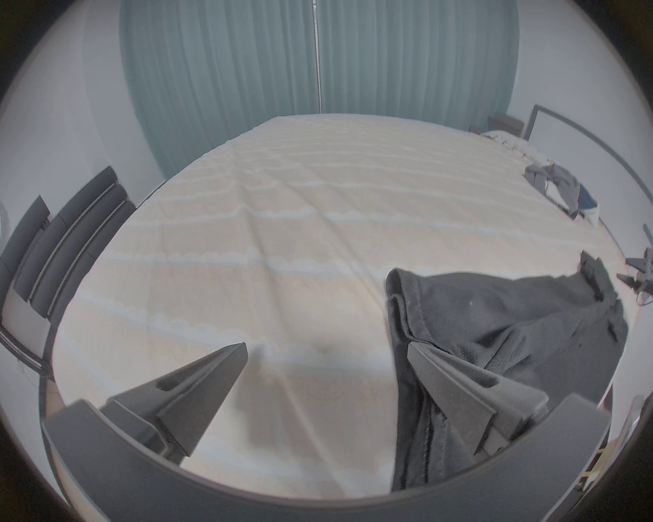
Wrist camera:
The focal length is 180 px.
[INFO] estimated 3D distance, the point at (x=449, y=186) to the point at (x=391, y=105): 129.6 centimetres
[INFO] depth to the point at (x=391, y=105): 100.0 centimetres
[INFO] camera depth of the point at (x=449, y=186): 25.6 centimetres
